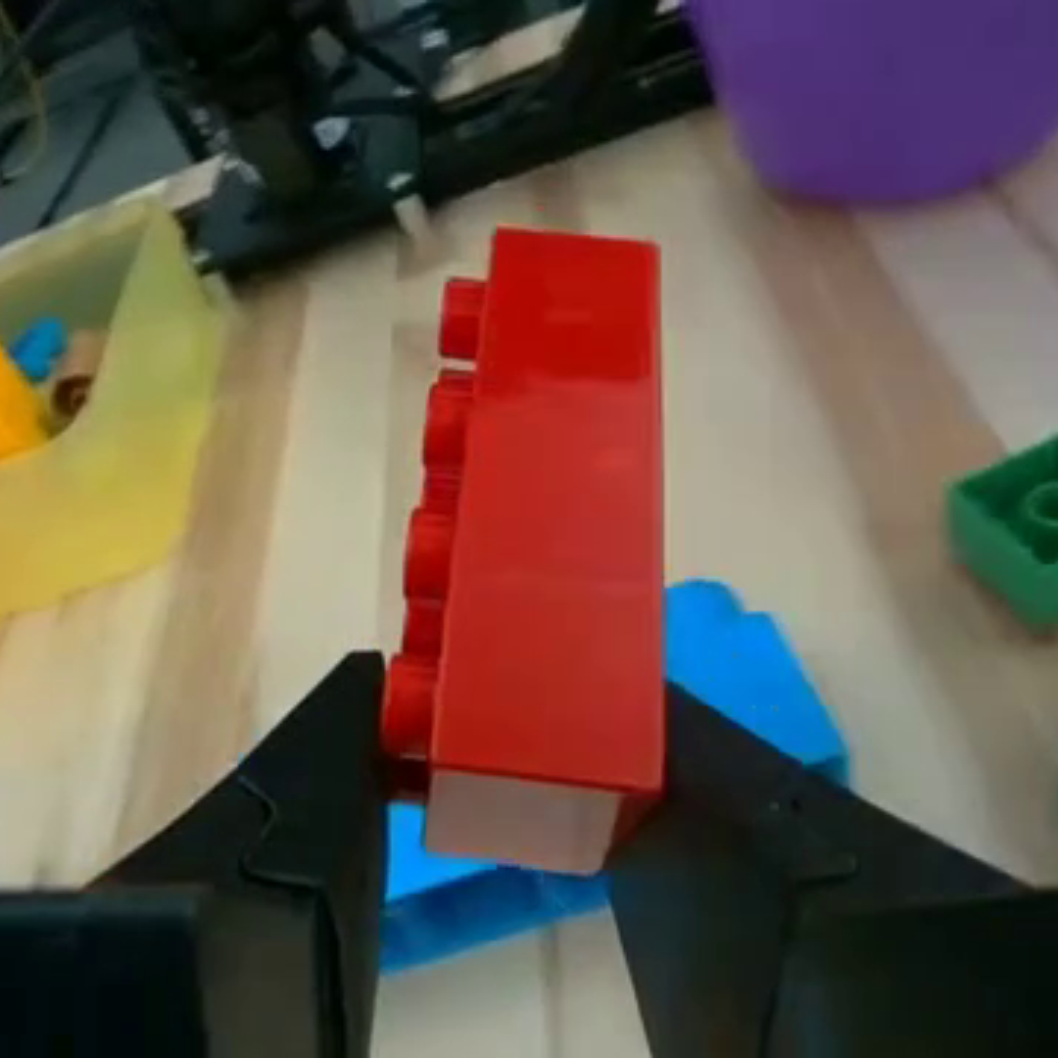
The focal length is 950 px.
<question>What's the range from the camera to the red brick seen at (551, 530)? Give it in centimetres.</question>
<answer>9</answer>
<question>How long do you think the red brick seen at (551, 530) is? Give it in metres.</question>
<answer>0.07</answer>
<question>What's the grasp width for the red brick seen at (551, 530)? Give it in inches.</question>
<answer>1</answer>
